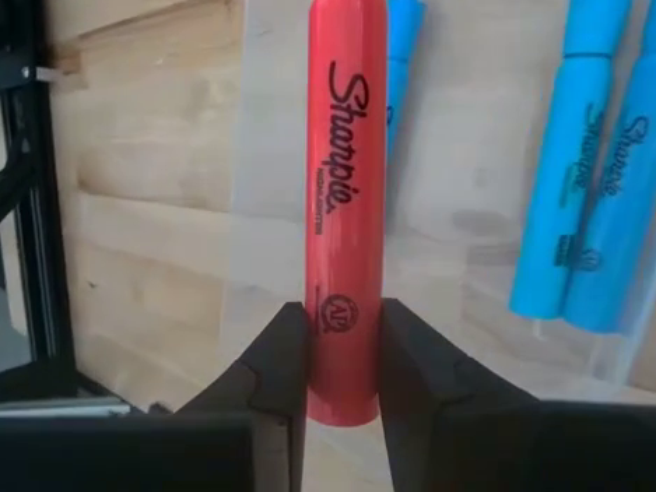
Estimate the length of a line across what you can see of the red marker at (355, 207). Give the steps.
Real size ≈ 1.6 cm
Endpoints: (305, 207), (384, 208)
Apparent size = √((384 − 305)² + (208 − 207)²) = 79 px
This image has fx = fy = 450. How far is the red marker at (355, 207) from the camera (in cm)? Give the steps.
Depth = focal length × real size ÷ apparent size = 450 × 1.6 ÷ 79 = 9.1 cm
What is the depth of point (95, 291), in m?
0.440
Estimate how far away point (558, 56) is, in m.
0.166
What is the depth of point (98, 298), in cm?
43.8
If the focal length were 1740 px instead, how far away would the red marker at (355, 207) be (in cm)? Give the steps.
Depth = focal length × real size ÷ apparent size = 1740 × 1.6 ÷ 79 = 35.2 cm
